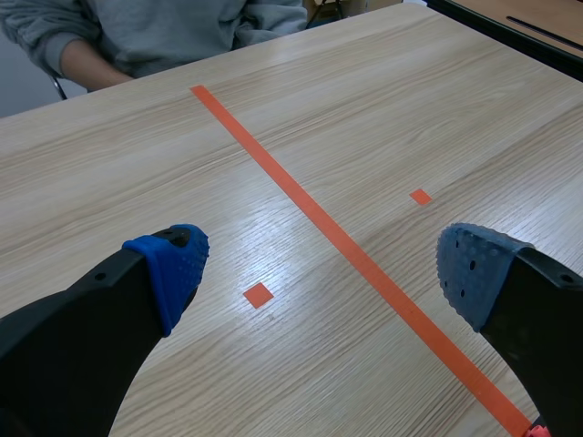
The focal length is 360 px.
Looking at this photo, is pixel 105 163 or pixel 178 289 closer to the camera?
pixel 178 289

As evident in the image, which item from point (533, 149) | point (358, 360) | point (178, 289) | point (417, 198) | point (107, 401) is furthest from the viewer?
point (533, 149)

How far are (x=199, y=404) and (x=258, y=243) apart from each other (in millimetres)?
150

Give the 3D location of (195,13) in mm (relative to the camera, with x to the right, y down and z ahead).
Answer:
(-185, -396, 660)

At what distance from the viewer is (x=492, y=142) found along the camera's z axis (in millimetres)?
467

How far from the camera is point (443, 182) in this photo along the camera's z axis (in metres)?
0.418

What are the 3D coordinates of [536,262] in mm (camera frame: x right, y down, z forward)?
(56, 8, 81)

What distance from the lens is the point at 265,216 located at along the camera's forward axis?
0.374 metres

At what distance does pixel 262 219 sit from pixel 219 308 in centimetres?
10.3

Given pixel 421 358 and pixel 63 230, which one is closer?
pixel 421 358

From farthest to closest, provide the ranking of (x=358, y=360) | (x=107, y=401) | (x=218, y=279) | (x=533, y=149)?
(x=533, y=149) → (x=218, y=279) → (x=358, y=360) → (x=107, y=401)

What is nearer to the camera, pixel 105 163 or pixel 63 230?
pixel 63 230

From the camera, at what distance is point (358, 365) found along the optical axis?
0.290m

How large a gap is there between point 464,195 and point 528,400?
0.216m

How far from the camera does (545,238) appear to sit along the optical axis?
37.7 centimetres

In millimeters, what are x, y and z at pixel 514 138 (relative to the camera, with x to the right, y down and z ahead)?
(293, -116, 474)

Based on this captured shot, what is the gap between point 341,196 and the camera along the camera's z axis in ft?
1.301

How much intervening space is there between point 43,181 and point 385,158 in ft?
1.279

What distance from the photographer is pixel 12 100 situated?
2.399 ft

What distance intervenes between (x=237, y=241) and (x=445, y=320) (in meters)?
0.206

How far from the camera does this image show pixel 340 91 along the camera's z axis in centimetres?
51.4

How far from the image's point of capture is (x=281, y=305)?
316mm

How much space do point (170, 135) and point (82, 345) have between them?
0.409m
